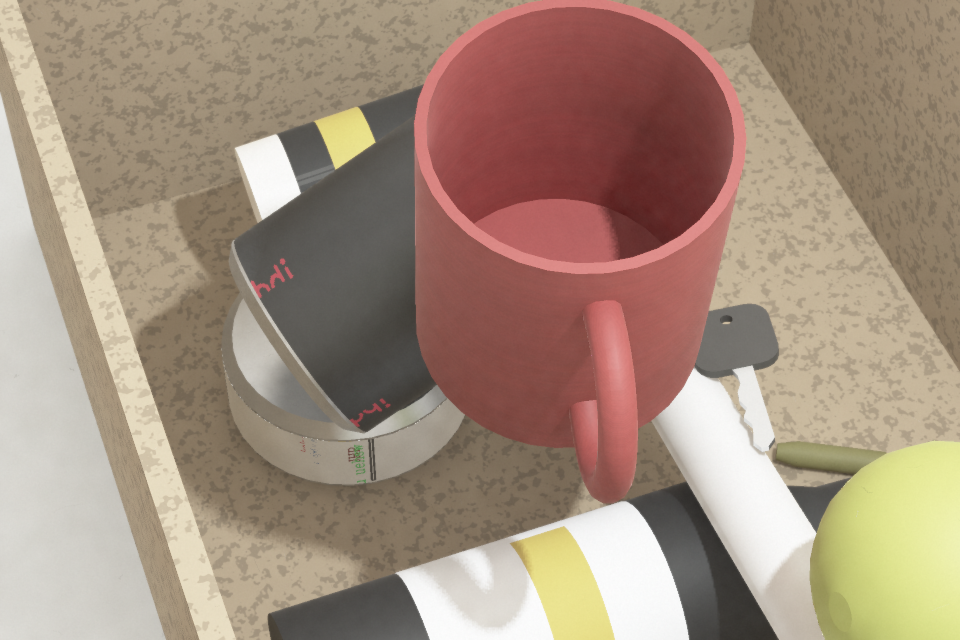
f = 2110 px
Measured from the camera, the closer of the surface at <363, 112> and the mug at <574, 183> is the mug at <574, 183>.
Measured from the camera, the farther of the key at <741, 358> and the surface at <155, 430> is the key at <741, 358>.
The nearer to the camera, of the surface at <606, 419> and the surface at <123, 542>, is the surface at <606, 419>.
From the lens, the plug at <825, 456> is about 72 centimeters away.
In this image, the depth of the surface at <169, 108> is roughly 76 centimeters.
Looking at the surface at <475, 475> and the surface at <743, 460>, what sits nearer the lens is the surface at <743, 460>.
